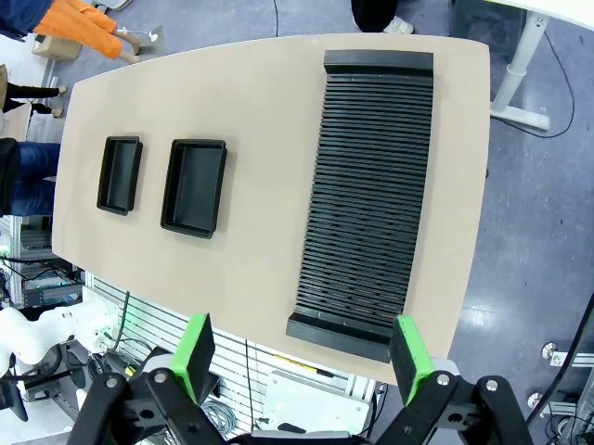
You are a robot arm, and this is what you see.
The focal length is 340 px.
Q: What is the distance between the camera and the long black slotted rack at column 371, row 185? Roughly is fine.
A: That's 20 inches.
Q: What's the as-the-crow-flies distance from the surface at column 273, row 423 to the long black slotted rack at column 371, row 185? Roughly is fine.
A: It's about 21 inches.
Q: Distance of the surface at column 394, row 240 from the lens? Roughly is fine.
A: Estimated at 19 inches.
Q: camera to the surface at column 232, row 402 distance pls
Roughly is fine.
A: Close to 32 inches.
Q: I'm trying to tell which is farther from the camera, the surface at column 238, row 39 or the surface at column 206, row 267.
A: The surface at column 238, row 39 is farther.
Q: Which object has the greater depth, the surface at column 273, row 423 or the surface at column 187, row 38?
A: The surface at column 187, row 38, it's more distant.
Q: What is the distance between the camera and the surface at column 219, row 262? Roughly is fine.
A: Depth: 25 inches.
